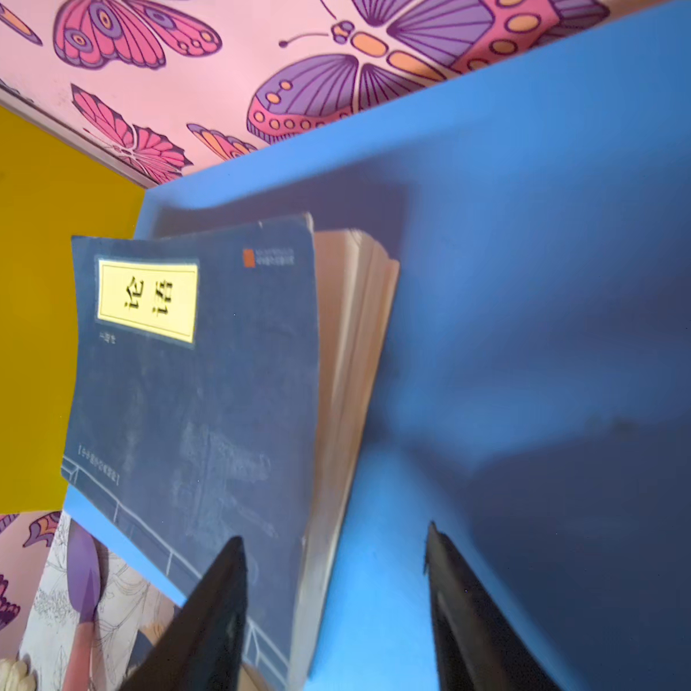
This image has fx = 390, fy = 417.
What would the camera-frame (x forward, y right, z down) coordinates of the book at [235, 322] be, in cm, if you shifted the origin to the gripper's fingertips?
3.4, -3.2, -5.5
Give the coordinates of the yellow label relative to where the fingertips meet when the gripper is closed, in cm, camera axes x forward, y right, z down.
7.7, -8.2, -6.8
